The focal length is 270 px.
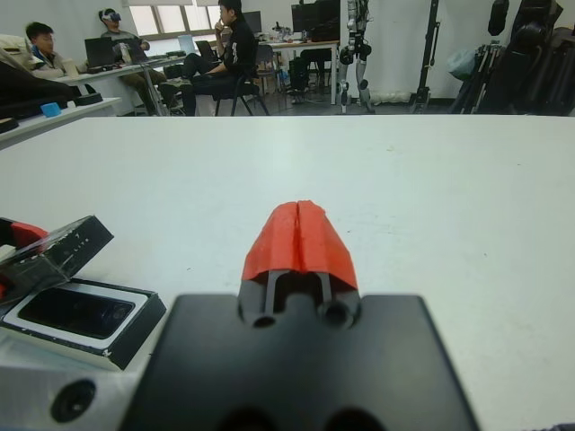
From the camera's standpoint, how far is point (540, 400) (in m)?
0.13

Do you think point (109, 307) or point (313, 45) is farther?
point (313, 45)

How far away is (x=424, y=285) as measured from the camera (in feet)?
0.66

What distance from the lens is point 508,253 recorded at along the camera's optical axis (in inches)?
8.74

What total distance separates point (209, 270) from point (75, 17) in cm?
357.5

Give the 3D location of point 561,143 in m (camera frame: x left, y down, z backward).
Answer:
(-0.411, -0.139, -0.405)

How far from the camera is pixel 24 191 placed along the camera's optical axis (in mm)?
409

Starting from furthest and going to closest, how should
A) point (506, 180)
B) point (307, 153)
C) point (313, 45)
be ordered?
1. point (313, 45)
2. point (307, 153)
3. point (506, 180)

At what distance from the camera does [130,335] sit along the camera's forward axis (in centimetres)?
17.3

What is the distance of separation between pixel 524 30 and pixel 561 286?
1581 mm

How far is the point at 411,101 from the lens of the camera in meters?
2.70

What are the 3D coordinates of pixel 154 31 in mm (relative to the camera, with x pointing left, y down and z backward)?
(1731, -2462, -3240)

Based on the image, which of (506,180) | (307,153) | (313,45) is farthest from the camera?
(313,45)

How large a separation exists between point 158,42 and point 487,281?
14.037ft

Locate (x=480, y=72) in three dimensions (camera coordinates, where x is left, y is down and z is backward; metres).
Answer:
(-1.310, -1.143, -1.884)

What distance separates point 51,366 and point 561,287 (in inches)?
13.99

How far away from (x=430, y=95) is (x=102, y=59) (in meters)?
2.90

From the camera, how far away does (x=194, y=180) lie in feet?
1.28

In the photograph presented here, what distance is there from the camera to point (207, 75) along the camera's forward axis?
220.8 centimetres

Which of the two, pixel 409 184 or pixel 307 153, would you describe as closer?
pixel 409 184

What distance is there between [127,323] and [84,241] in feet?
0.24

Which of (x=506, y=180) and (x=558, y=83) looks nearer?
(x=506, y=180)

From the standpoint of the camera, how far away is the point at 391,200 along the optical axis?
0.30 meters
